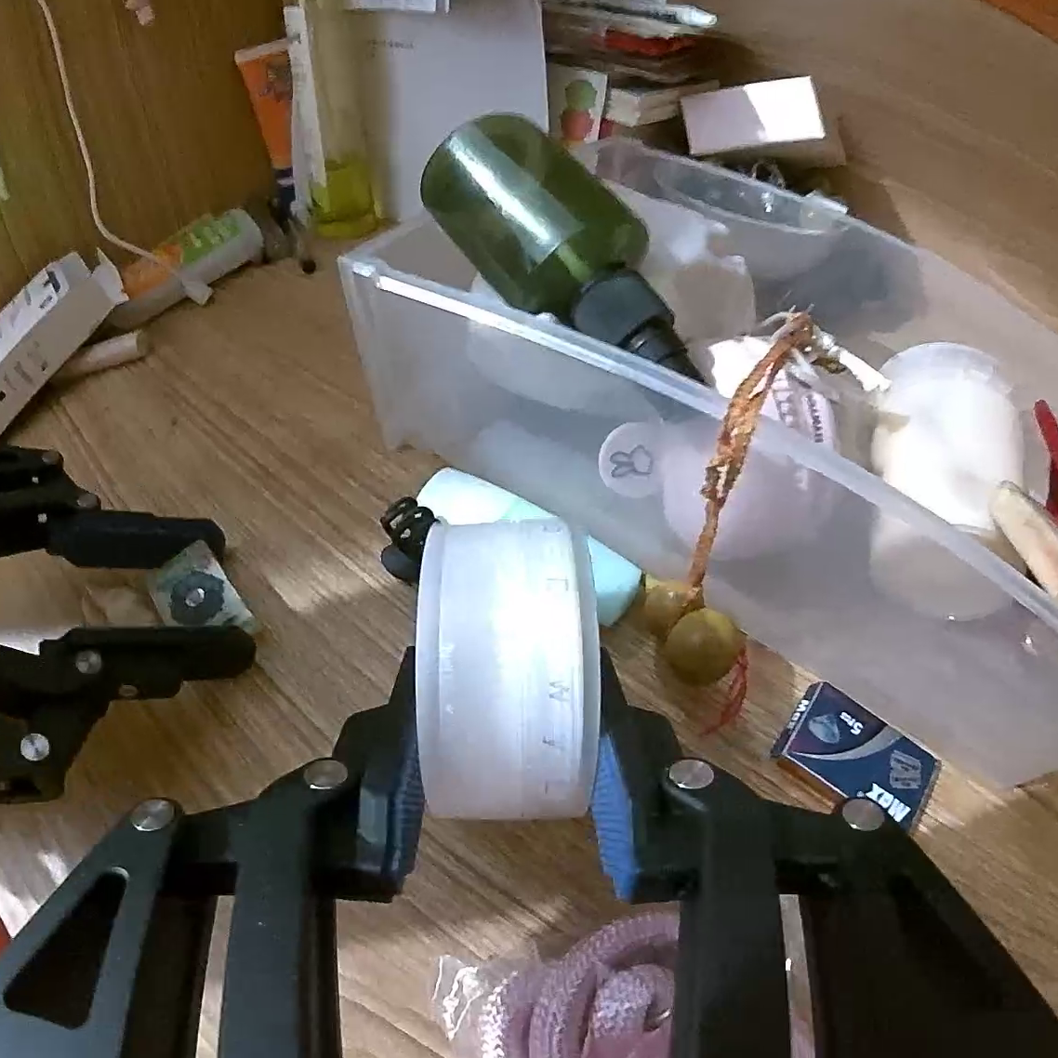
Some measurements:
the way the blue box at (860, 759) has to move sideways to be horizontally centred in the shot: left.
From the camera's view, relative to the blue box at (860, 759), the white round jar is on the left.
